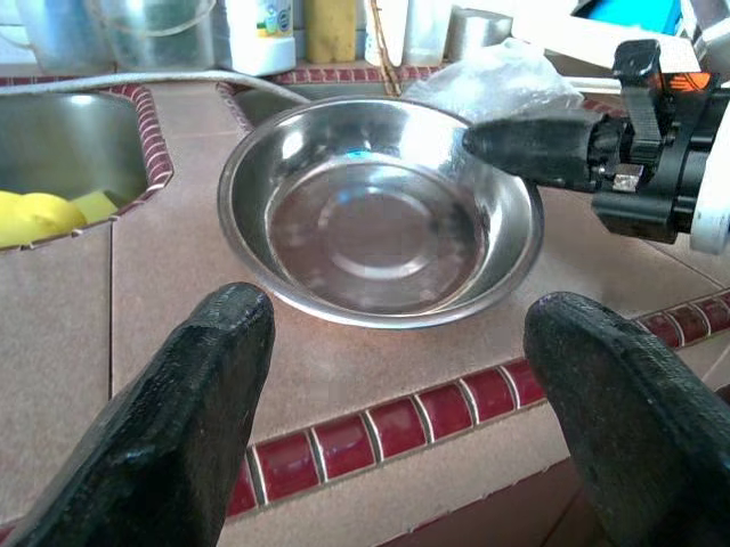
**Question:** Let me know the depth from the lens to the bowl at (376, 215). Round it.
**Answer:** 24cm.

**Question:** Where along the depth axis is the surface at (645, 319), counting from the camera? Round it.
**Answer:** 21cm.

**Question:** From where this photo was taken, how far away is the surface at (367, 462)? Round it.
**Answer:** 15cm.

